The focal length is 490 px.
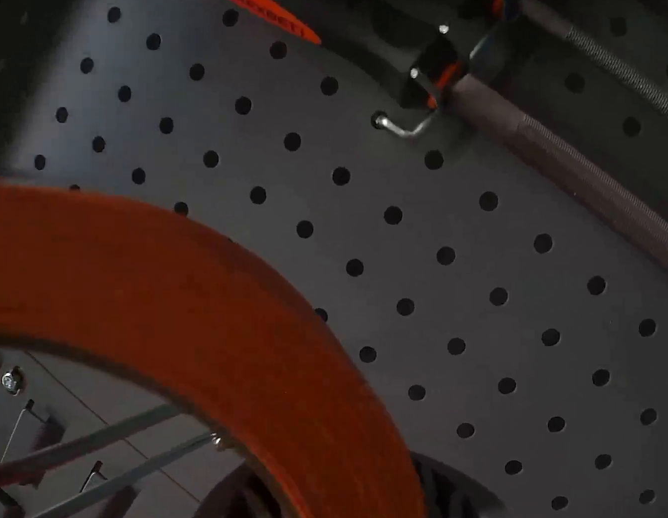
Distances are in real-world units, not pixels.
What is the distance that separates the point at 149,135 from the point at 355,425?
17.8 cm

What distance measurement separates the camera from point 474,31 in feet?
0.517

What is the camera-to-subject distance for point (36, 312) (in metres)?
0.062

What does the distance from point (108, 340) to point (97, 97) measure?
0.189 m

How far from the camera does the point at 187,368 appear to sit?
6.6 cm

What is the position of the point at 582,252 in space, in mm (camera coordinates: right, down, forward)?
(91, -4, 172)

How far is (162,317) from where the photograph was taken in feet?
0.211

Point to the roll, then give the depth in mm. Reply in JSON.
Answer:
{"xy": [71, 269], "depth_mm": 62}

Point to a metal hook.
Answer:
(47,452)

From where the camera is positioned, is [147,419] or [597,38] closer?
[597,38]

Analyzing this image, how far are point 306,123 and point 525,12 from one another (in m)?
0.087

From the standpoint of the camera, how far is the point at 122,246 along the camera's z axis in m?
0.064

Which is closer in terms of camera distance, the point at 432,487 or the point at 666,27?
the point at 432,487

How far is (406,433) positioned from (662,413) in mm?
102

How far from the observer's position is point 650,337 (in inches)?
6.61

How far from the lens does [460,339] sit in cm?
18.7

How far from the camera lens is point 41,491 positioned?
24.8cm

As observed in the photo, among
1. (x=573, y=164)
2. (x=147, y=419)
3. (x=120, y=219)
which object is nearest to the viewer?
(x=120, y=219)

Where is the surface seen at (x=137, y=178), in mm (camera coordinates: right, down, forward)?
(-86, -36, 214)
